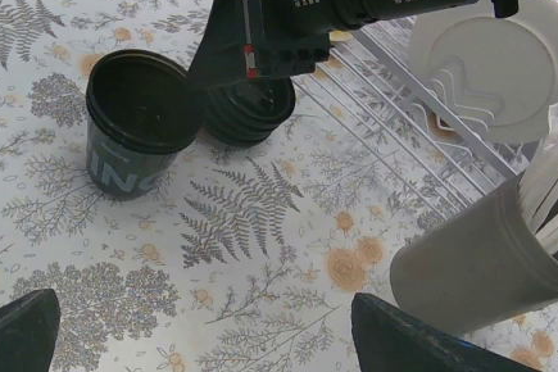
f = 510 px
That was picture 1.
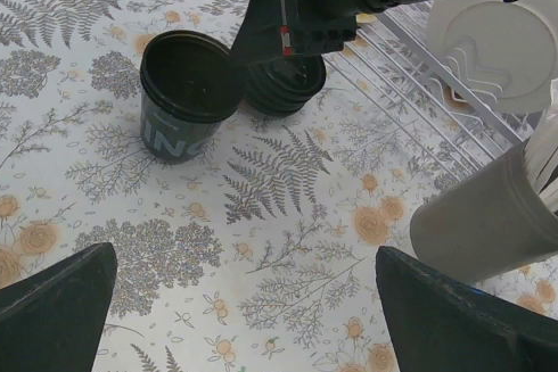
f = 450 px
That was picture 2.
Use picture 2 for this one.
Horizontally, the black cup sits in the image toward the left.
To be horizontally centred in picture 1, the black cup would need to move right.
